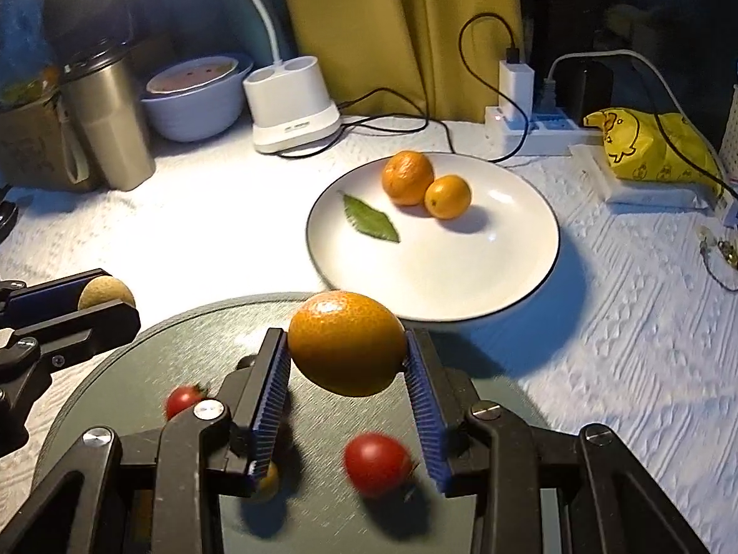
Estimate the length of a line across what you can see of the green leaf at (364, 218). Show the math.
Physical span ≈ 5.2 cm
Edges: (343, 206), (399, 239)
Span in pixels = √((399 - 343)² + (239 - 206)²) = 65 px
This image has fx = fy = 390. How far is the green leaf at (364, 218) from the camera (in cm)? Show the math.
Depth = focal length × physical span / span in pixels = 390 × 5.2 / 65 = 31.2 cm
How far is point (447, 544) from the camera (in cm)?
12.8
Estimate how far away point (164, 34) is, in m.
0.47
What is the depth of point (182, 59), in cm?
49.8
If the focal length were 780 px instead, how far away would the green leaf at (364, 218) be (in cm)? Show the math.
Depth = focal length × physical span / span in pixels = 780 × 5.2 / 65 = 62.4 cm
